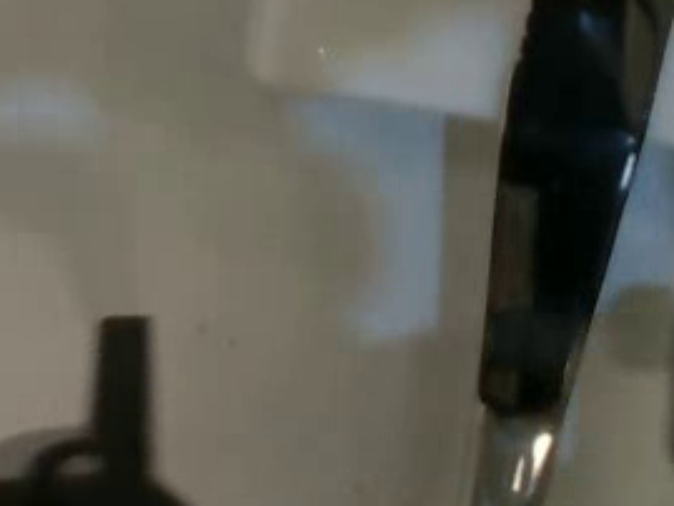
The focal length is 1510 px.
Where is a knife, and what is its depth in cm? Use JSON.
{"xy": [585, 73], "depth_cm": 18.6}
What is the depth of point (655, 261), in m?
0.21
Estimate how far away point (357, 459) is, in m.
0.22
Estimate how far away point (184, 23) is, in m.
0.21
